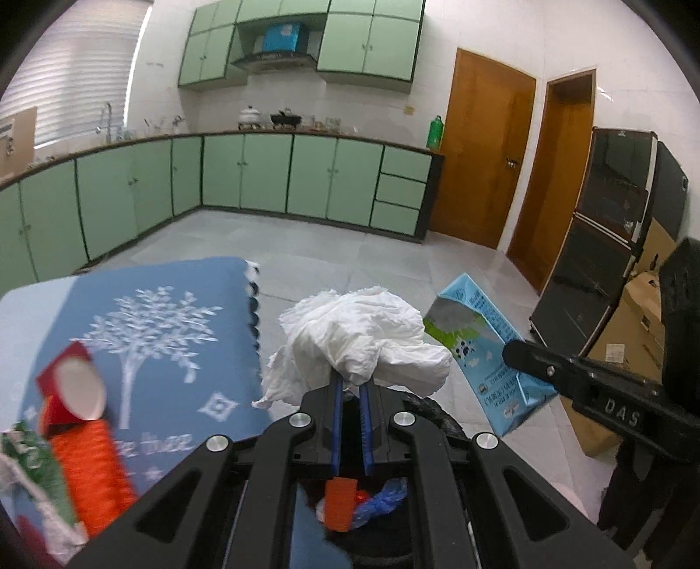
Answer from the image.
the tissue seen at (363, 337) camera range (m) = 0.11
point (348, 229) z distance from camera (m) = 2.17
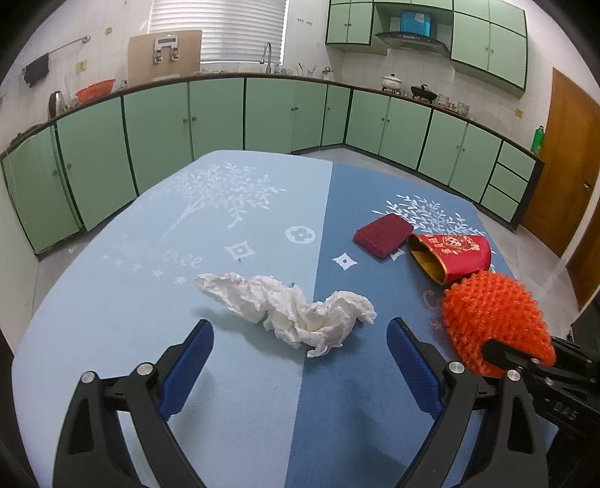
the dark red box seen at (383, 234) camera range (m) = 0.24
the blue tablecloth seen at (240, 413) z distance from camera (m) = 0.11
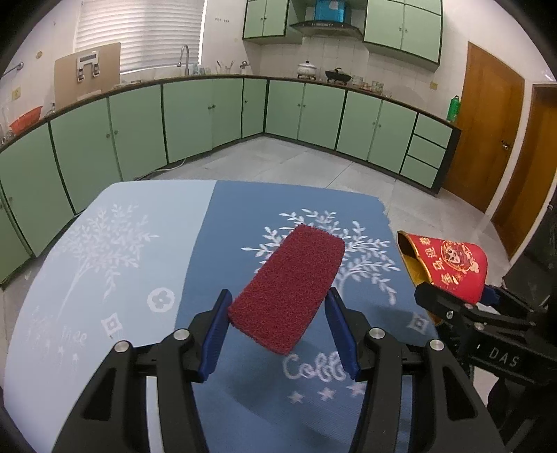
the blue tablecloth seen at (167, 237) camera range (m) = 0.27
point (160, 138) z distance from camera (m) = 1.33
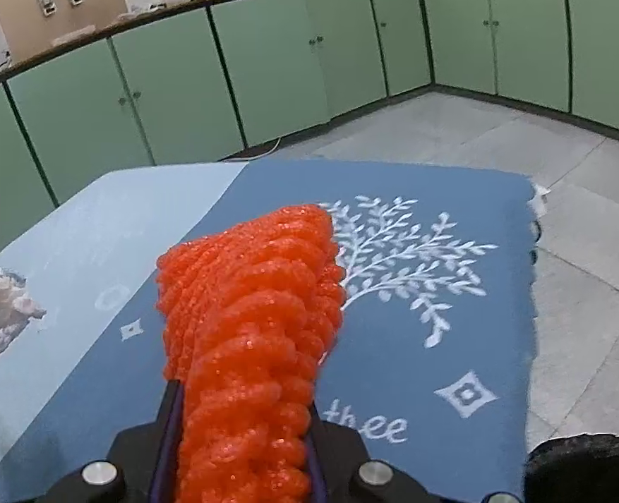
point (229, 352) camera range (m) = 0.09
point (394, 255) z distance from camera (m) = 0.33
